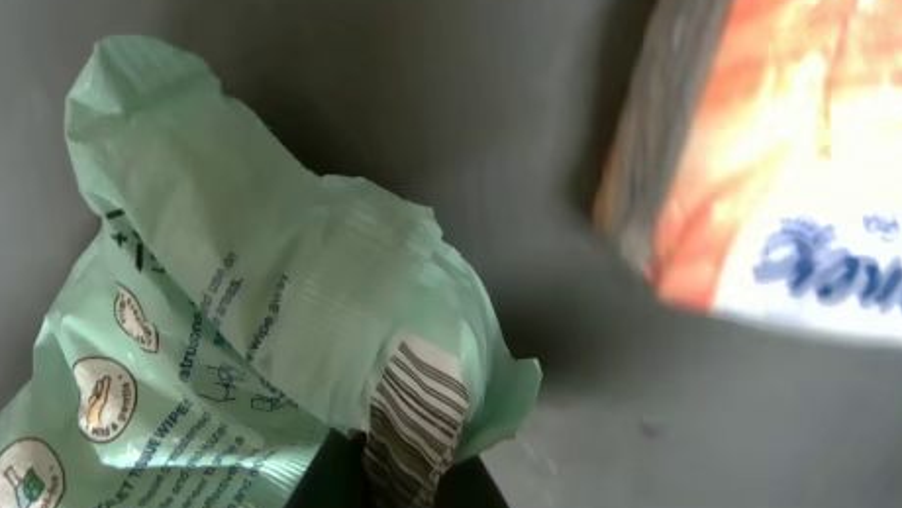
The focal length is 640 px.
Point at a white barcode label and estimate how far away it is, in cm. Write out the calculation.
Location: (420, 401)
Opposite edges: (372, 428), (454, 453)
Apparent size = sqrt((454 - 372)**2 + (453 - 428)**2) = 86 px
Real size ~ 1.1 cm
Depth = focal length * real size / apparent size = 640 * 1.1 / 86 = 8.2 cm
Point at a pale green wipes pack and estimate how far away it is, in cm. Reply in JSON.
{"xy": [124, 469], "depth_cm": 10.1}
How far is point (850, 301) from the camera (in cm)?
6.7
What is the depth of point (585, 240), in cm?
9.6
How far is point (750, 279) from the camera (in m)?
0.07
